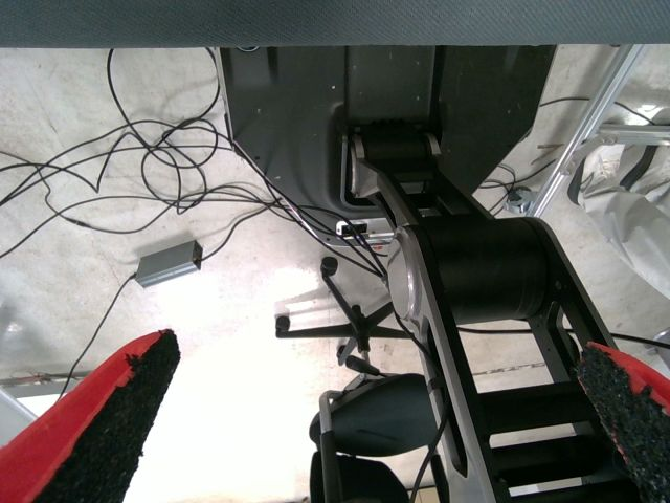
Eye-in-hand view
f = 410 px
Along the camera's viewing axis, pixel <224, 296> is 1.52 meters out.
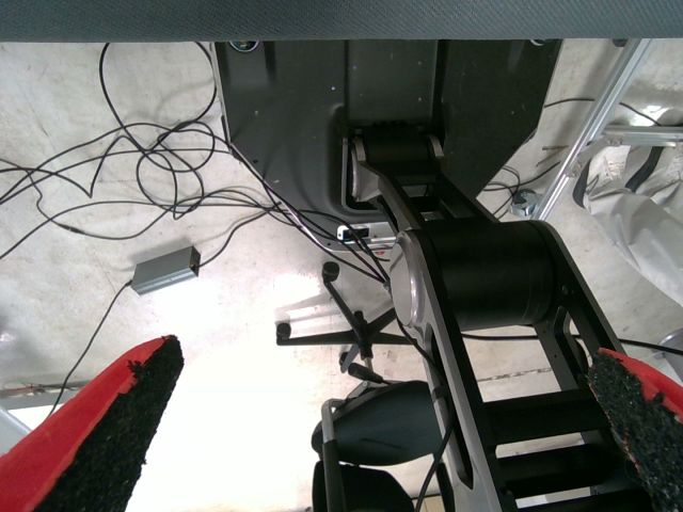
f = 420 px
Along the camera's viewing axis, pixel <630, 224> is 1.14 meters out.
